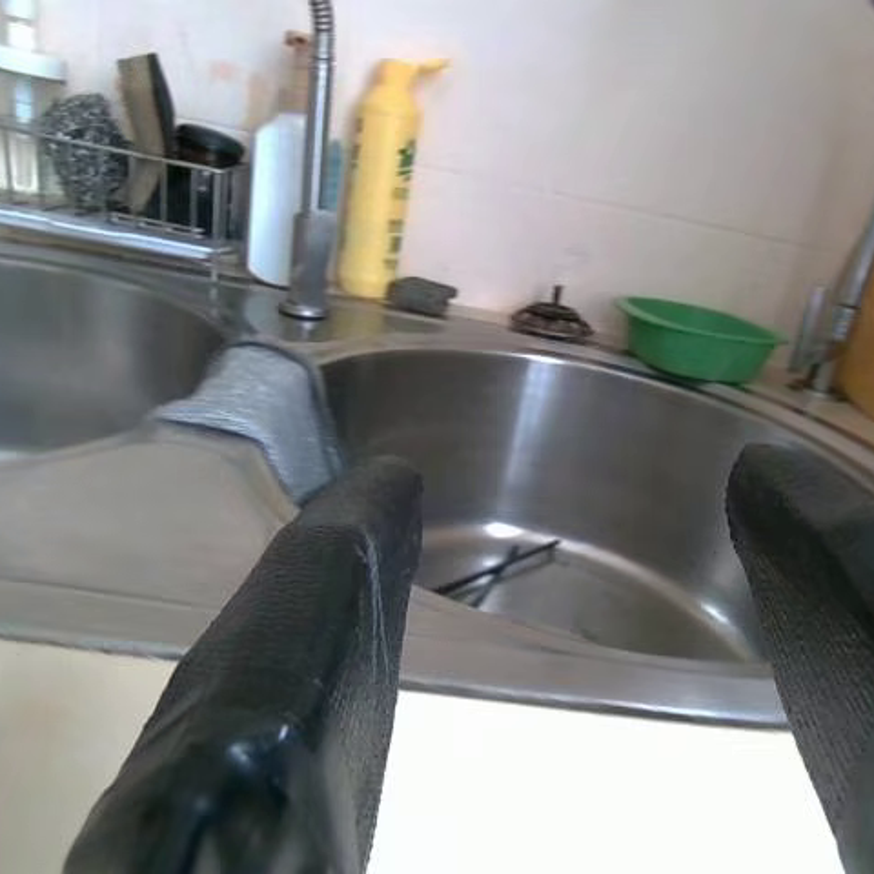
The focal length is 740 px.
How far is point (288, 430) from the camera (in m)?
0.392
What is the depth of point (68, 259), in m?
0.567
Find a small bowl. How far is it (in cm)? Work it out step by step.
Pixel: (687, 341)
Edges: (629, 327), (765, 361)
Apparent span = sqrt((765 - 629)^2 + (361 - 327)^2) = 140 px
Real span: about 11.6 cm
Distance = focal length * real span / apparent span = 740 * 11.6 / 140 = 61.3 cm
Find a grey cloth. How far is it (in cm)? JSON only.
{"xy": [263, 392], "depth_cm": 39.7}
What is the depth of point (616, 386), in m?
0.596
